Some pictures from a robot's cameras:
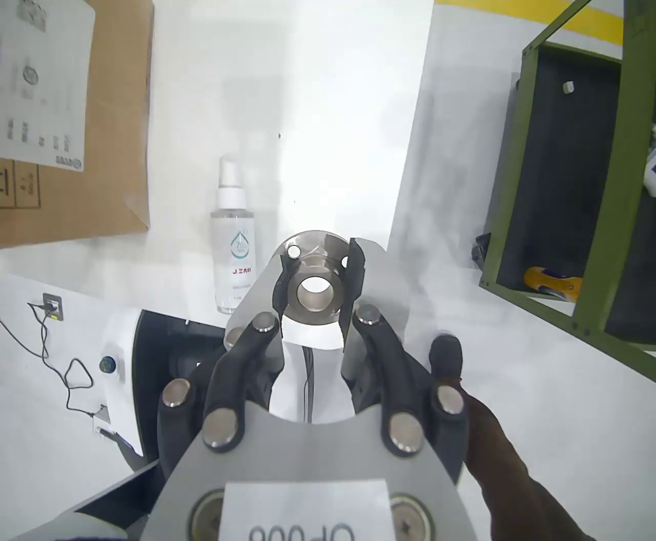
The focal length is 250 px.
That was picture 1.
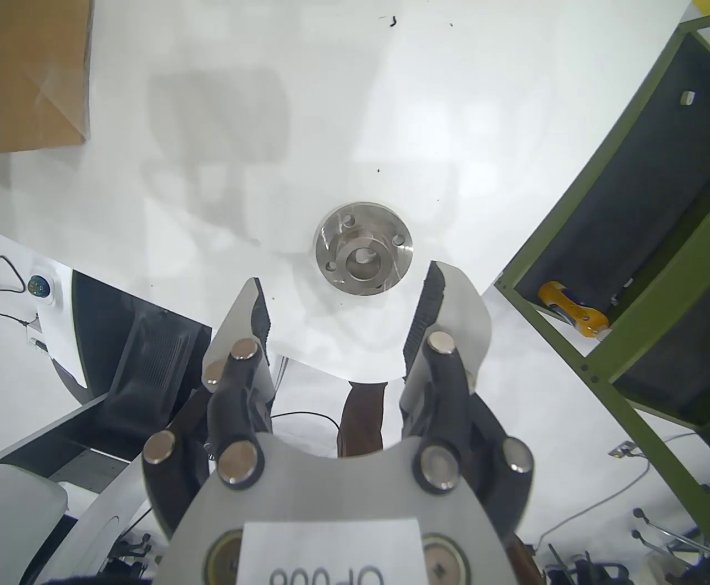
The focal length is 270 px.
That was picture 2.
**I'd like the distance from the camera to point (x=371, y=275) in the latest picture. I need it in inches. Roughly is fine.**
Roughly 6 inches from the viewpoint.

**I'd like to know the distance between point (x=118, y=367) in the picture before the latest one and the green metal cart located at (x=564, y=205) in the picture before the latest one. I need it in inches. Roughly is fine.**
~52 inches

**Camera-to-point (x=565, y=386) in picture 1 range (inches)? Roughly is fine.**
It's roughly 33 inches from the lens.

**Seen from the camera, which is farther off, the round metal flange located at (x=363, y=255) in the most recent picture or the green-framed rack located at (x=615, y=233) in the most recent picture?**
Probably the green-framed rack.

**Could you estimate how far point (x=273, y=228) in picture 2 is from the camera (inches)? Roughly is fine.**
Maybe 6 inches.

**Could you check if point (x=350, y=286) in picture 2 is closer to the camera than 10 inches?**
yes

